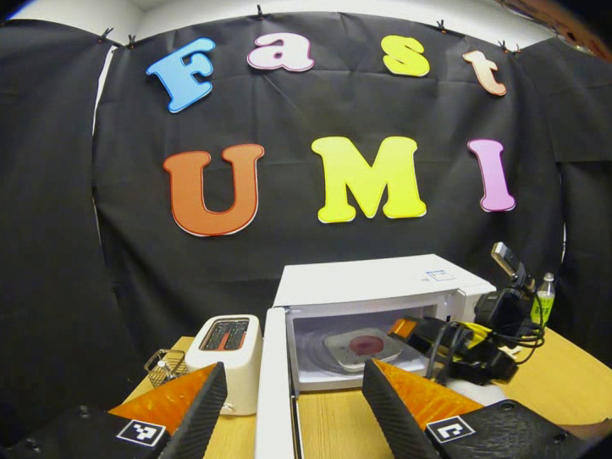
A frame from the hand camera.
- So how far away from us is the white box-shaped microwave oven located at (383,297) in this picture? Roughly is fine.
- About 39 centimeters from the camera.
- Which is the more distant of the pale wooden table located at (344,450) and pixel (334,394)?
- Looks like pixel (334,394).
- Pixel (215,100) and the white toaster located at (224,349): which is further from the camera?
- Pixel (215,100) sits farther back.
